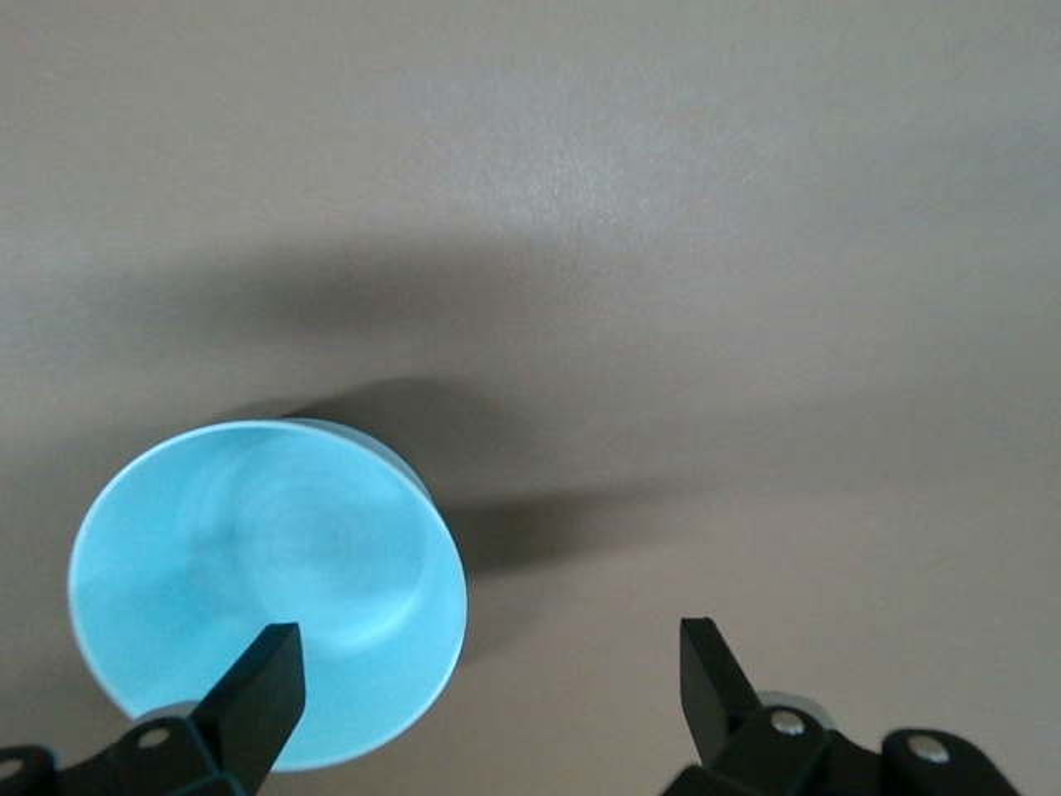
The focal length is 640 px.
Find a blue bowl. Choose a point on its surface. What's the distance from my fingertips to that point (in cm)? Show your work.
Where the fingertips would meet: at (492, 634), depth ~ 16.4 cm
Blue bowl: at (241, 526), depth ~ 23.7 cm
Forward = object depth - fingertip depth = 23.7 - 16.4 = 7.3 cm
Right of the fingertips ~ -9.8 cm
Down from the fingertips ~ -1.3 cm
Distance = sqrt(forward**2 + right**2 + down**2) = sqrt(7.3**2 + (-9.8)**2 + (-1.3)**2) = 12.3 cm
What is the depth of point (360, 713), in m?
0.225
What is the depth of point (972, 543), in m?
0.259
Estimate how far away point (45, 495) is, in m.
0.231
